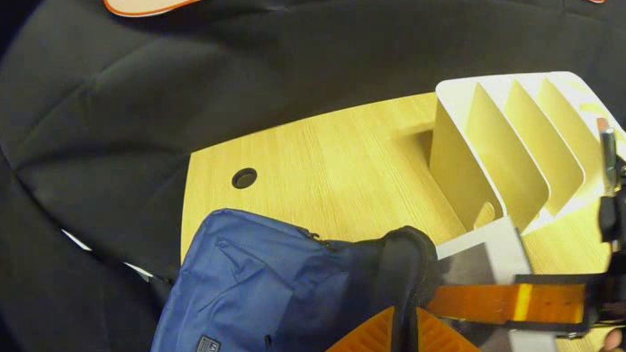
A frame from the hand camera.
Depth comparison between pixel (x=220, y=185) and pixel (x=358, y=28): which is farther?
Answer: pixel (x=220, y=185)
I need to know which is nearer the camera, pixel (x=559, y=266) or pixel (x=403, y=130).
Answer: pixel (x=559, y=266)
Could you estimate how far pixel (x=459, y=156) is from the camera? Report lengths in metres. Round it.
Answer: 0.38 meters
How far away from the viewer does pixel (x=340, y=11) sit? Report lengths in metres. Round it.
Answer: 0.42 meters
Could you check if pixel (x=307, y=68) is closer to the camera than 1 meter?
Answer: yes
Based on this photo, what's the distance between pixel (x=459, y=156) and pixel (x=220, y=185)? Report lengths in metres. Round it.
Answer: 0.47 meters
